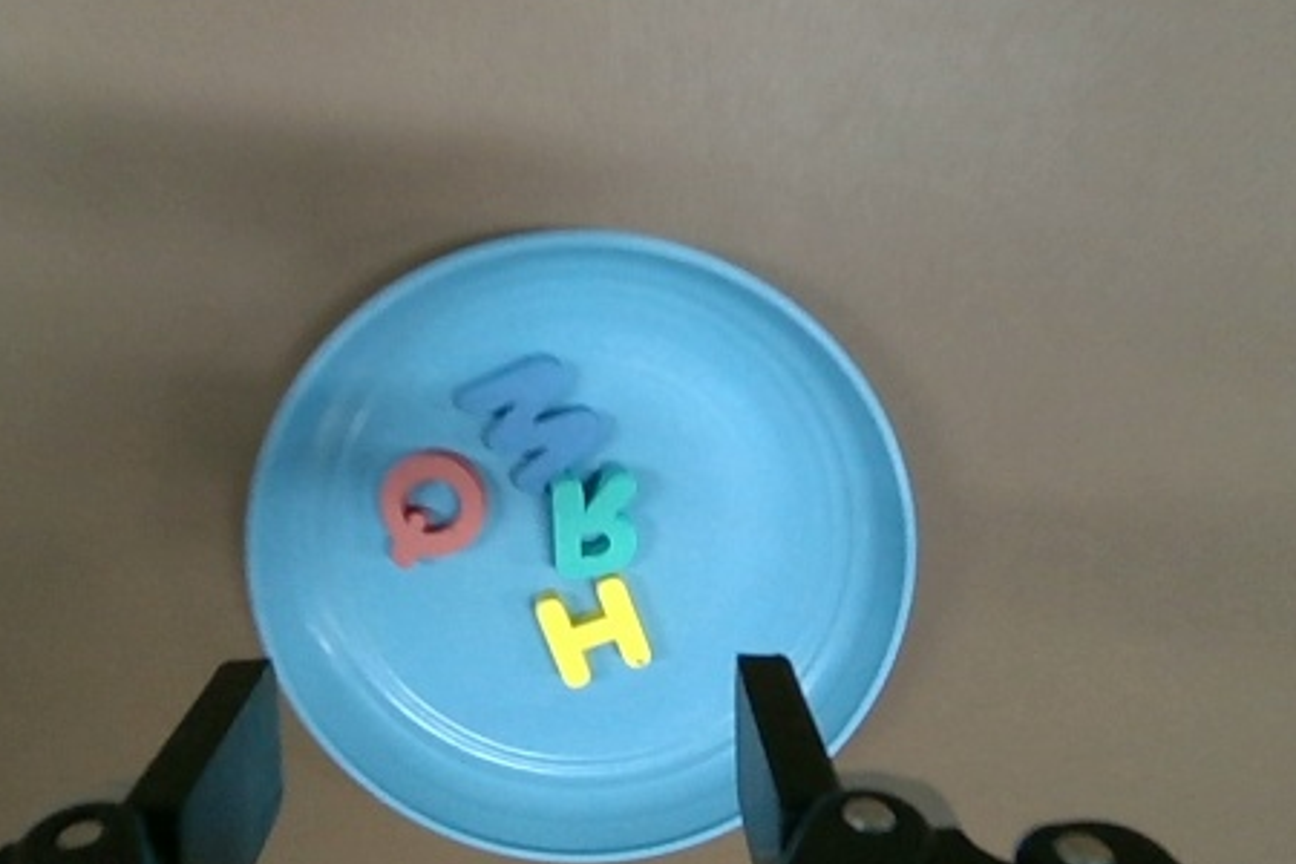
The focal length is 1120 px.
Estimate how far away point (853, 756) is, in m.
0.367
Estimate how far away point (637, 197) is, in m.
0.337
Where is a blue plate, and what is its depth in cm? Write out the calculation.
Location: (767, 514)
Opposite edges: (318, 739), (837, 347)
Apparent size = sqrt((837 - 318)^2 + (739 - 347)^2) = 650 px
Real size: about 19.7 cm
Depth = focal length * real size / apparent size = 1120 * 19.7 / 650 = 33.9 cm
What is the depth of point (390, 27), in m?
0.329
